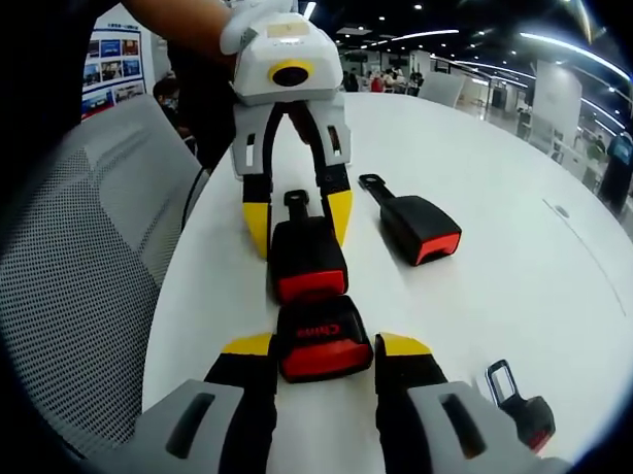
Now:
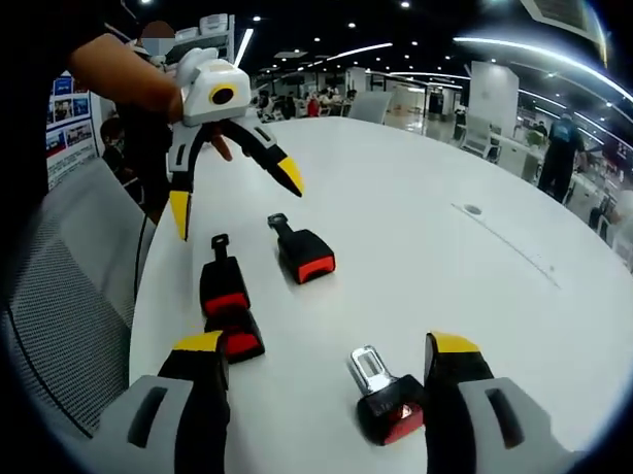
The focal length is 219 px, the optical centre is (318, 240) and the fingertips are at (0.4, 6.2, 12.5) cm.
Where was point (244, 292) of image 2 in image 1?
[343, 269]
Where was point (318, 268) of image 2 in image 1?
[440, 247]
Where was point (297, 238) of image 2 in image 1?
[408, 205]
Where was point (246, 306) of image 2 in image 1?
[343, 291]
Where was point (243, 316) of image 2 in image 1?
[346, 308]
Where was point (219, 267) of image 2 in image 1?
[298, 229]
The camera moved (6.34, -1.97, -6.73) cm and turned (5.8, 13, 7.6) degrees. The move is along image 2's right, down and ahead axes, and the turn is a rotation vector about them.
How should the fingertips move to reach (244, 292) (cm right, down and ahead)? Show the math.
In image 1: (343, 269)
Lens distortion: too large to triangulate
Estimated depth ≈ 21.7 cm
Right of the camera ≈ -7.8 cm
Down from the camera ≈ 5.5 cm
Offset = (right, down, depth) - fingertips = (-7.8, 5.5, 21.7) - (0.4, 6.2, 12.5) = (-8.2, -0.7, 9.2) cm
If I closed now, would that point be between the fingertips? no
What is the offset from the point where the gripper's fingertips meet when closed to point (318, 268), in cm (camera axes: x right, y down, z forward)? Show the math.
In image 1: (440, 247)
Lens distortion: too large to triangulate
Estimated depth ≈ 24.5 cm
Right of the camera = (x - centre x) × depth / focal length = (318 - 318) × 24.5 / 219 = 0.0 cm
Down from the camera = (y - centre y) × depth / focal length = (268 - 240) × 24.5 / 219 = 3.1 cm
Offset = (right, down, depth) - fingertips = (0.0, 3.1, 24.5) - (0.4, 6.2, 12.5) = (-0.4, -3.1, 12.0) cm
If I closed now, would that point be between the fingertips? no
